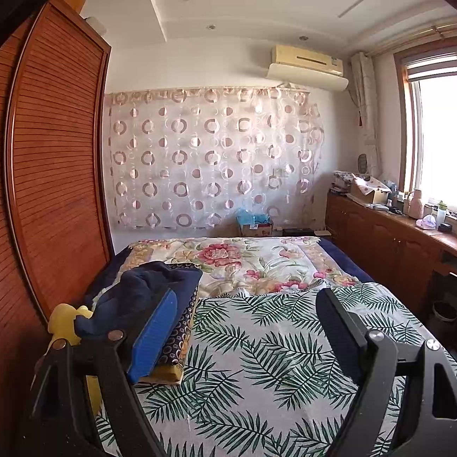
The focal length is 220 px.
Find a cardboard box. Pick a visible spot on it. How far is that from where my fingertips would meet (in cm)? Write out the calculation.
Where the fingertips would meet: pixel (245, 293), depth ≈ 13.1 cm
Cardboard box: pixel (263, 229), depth ≈ 196.9 cm
Ahead = object depth - fingertip depth = 196.9 - 13.1 = 183.8 cm
Right of the fingertips ≈ 16.1 cm
Down from the fingertips ≈ -10.3 cm
Total distance = sqrt(ahead^2 + right^2 + down^2) = sqrt(183.8^2 + 16.1^2 + (-10.3)^2) = 184.8 cm
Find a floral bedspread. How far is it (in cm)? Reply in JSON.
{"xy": [248, 265], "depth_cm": 117.1}
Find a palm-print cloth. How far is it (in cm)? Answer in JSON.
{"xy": [263, 386], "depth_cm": 28.0}
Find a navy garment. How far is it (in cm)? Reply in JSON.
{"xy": [128, 297], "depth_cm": 34.4}
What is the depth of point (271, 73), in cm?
162.9
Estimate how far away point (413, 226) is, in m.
1.154
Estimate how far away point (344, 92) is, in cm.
185.5
